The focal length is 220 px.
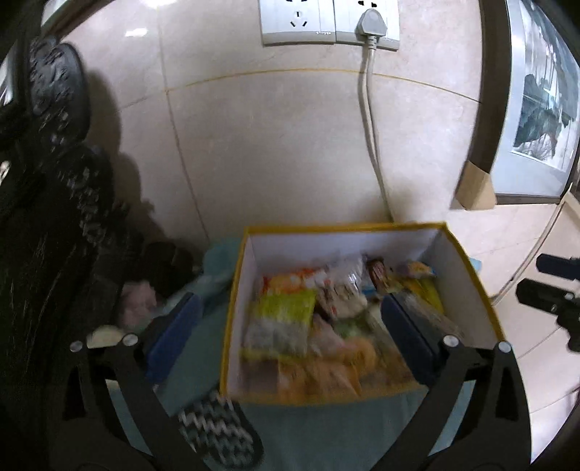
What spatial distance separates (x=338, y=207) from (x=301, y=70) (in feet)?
0.721

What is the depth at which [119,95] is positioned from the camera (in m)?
0.202

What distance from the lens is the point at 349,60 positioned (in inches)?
8.17

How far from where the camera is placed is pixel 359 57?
0.204m

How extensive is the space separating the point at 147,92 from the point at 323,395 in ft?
1.338

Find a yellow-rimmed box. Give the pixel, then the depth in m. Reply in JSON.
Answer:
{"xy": [344, 229], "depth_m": 0.316}

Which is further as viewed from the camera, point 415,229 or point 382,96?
point 415,229

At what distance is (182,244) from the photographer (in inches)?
15.57

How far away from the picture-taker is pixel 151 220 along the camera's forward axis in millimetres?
352

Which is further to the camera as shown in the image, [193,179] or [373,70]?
[193,179]

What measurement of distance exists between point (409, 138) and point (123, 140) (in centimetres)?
43.0

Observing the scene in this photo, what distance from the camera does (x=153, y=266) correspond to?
307 mm

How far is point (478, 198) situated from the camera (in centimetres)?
28.8

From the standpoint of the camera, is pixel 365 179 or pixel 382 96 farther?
pixel 365 179

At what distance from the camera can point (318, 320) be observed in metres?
0.277

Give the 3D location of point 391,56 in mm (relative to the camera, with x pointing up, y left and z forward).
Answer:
(224, -131, 198)

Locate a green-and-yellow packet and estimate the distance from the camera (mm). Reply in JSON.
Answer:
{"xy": [283, 308], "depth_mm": 270}

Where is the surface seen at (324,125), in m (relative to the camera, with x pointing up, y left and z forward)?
(0.138, -0.046, 0.267)

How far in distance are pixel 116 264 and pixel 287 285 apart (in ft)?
0.977
